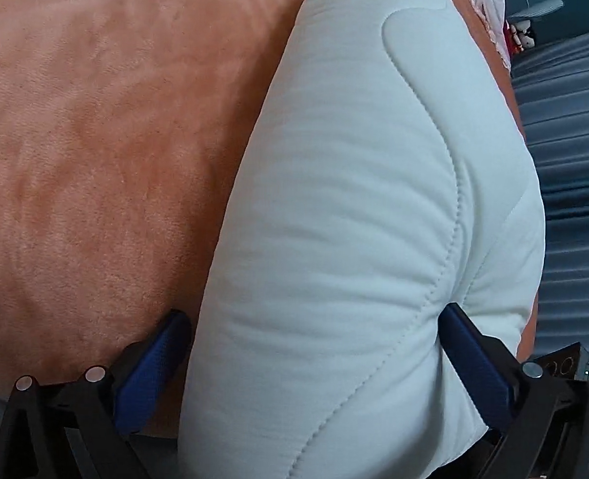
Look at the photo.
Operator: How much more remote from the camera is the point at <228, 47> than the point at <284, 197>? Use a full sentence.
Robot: Measured from the camera, the point at <228, 47> sits behind the point at <284, 197> by 41 millimetres.
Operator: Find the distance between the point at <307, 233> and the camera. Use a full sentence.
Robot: The depth at the point at <307, 233> is 83 millimetres.
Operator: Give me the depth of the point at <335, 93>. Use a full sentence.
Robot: The point at <335, 93> is at a depth of 93 millimetres.
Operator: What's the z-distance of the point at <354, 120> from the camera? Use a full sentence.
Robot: From the viewpoint of this photo, the point at <354, 120> is 88 millimetres away.
